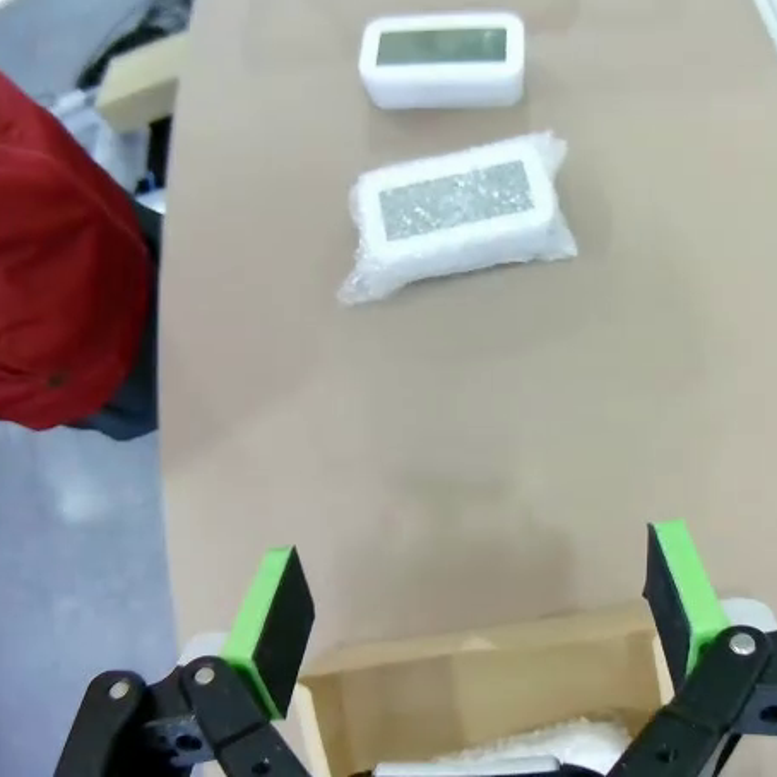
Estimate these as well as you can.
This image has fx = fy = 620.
Operator: The bare white clock is how far from the camera? Reply in plain English.
Robot: The camera sees the bare white clock at a depth of 46.6 centimetres.
Operator: From the image, estimate how long the dark printed label really is. Reply in plain English.
Robot: The longest side of the dark printed label is approximately 10.7 centimetres.
